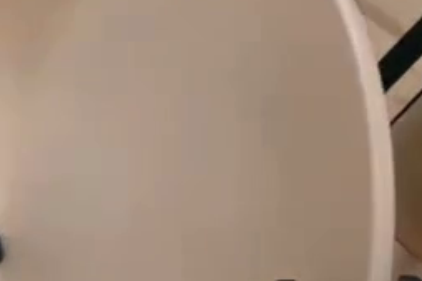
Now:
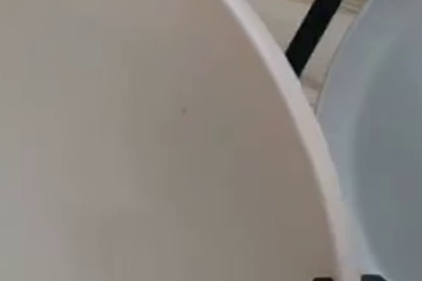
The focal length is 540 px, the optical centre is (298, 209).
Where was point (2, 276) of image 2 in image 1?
[120, 138]
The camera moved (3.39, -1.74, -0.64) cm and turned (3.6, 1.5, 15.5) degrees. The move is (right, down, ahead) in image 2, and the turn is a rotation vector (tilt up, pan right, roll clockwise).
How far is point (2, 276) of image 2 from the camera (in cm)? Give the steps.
Match in image 1: (120, 138)
Lens distortion: small
Without the rotation = (120, 138) rotated by (-3.6, -1.5, -15.5) degrees = (97, 224)
Parallax in x = 97 - 2 = 95 px
Pixels from centre = 97 - 298 = -201 px
Depth = (focal length * move right - pixels from centre * move ahead) / parallax = (540 * 3.39 - (-201) * (-0.64)) / 95 = (1830.6 - 128.64) / 95 = 1701.96 / 95 = 17.9 cm
